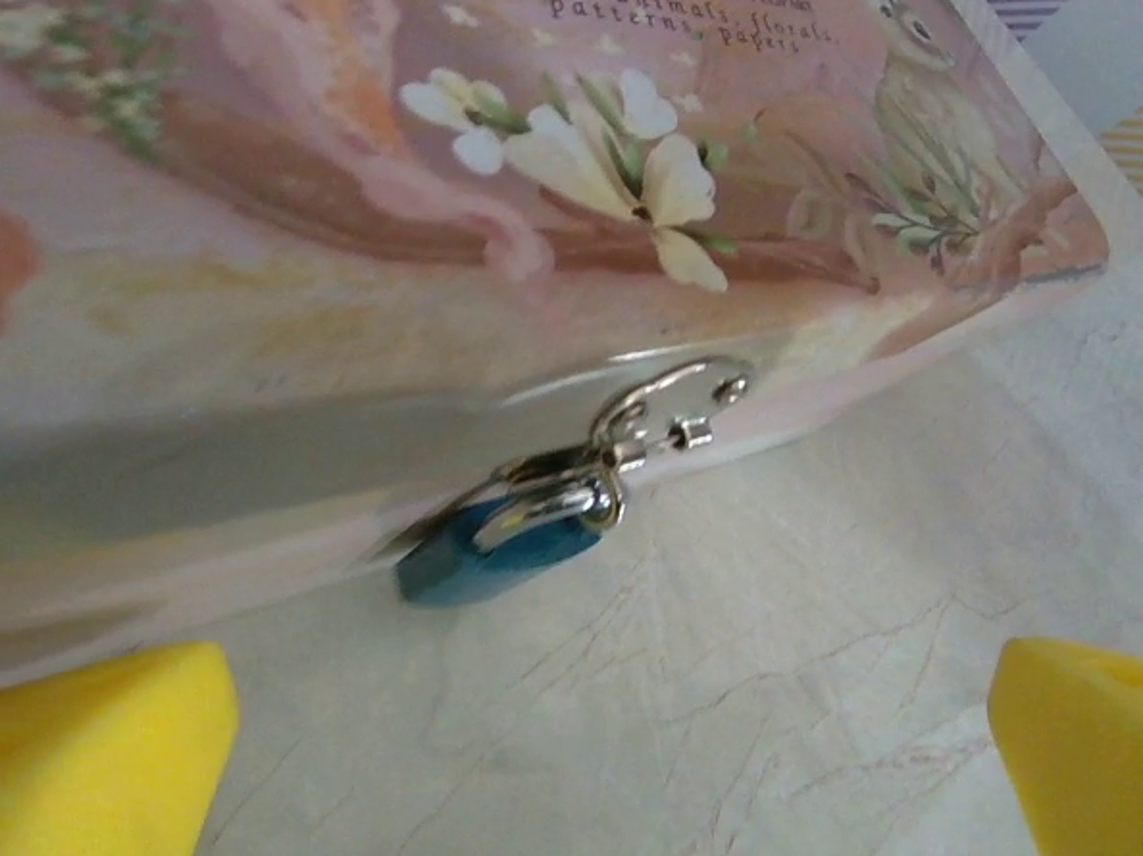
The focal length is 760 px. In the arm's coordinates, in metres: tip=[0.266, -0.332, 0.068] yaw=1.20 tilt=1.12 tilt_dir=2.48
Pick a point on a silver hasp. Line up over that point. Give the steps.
Silver hasp: at (645, 424)
Where the gripper would land: (462, 740)
Error right in the image ≈ -0.006 m (measured parallel to the ground, though from here the point appears right of the landing spot)
Error up in the image ≈ 0.027 m
Image right, in the arm's axes = (cos(yaw), sin(yaw)) = (cos(1.20), sin(1.20)) = (0.362, 0.932)
Image up, in the arm's axes = (-sin(yaw), cos(yaw)) = (-0.932, 0.362)
Move = error right × image right + error up × image up = -0.006 × (0.362, 0.932) + 0.027 × (-0.932, 0.362) = (-0.027, 0.004) m
New position = tip + move = (0.266, -0.332) + (-0.027, 0.004) = (0.239, -0.328) m
Distance to move = √((-0.027)² + 0.004²) = 0.027 m
Lined up to begin with (within 0.02 m)? 0.027 ≥ 0.02, so no
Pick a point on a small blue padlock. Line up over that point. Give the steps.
Small blue padlock: at (493, 558)
Where the gripper would land: (462, 740)
Error right in the image ≈ -0.011 m (measured parallel to the ground, though from here the point appears right of the landing spot)
Error up in the image ≈ 0.018 m
Image right, in the arm's axes = (cos(yaw), sin(yaw)) = (cos(1.20), sin(1.20)) = (0.362, 0.932)
Image up, in the arm's axes = (-sin(yaw), cos(yaw)) = (-0.932, 0.362)
Move = error right × image right + error up × image up = -0.011 × (0.362, 0.932) + 0.018 × (-0.932, 0.362) = (-0.021, -0.004) m
New position = tip + move = (0.266, -0.332) + (-0.021, -0.004) = (0.245, -0.336) m
Distance to move = √((-0.021)² + (-0.004)²) = 0.021 m
Lined up to begin with (within 0.02 m)? 0.021 ≥ 0.02, so no
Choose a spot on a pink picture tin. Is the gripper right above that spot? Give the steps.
Pink picture tin: at (483, 164)
Where the gripper would land: (462, 740)
Error right in the image ≈ -0.036 m (measured parallel to the ground, though from here the point appears right of the landing spot)
Error up in the image ≈ 0.037 m
Image right, in the arm's axes = (cos(yaw), sin(yaw)) = (cos(1.20), sin(1.20)) = (0.362, 0.932)
Image up, in the arm's axes = (-sin(yaw), cos(yaw)) = (-0.932, 0.362)
Move = error right × image right + error up × image up = -0.036 × (0.362, 0.932) + 0.037 × (-0.932, 0.362) = (-0.048, -0.020) m
New position = tip + move = (0.266, -0.332) + (-0.048, -0.020) = (0.218, -0.352) m
Distance to move = √((-0.048)² + (-0.020)²) = 0.052 m
Lined up (within 0.02 m)? 0.052 ≥ 0.02, so no
